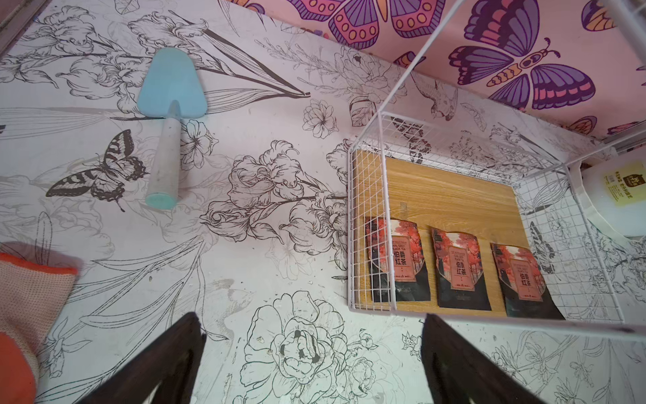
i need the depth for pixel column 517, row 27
The depth is 0.372 metres.

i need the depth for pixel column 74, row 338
The depth is 0.186 metres.

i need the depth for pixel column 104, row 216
The depth is 0.220 metres.

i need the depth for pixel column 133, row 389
The depth is 0.061 metres.

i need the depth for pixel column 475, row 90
The depth is 0.475 metres.

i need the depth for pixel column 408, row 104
The depth is 0.397 metres.

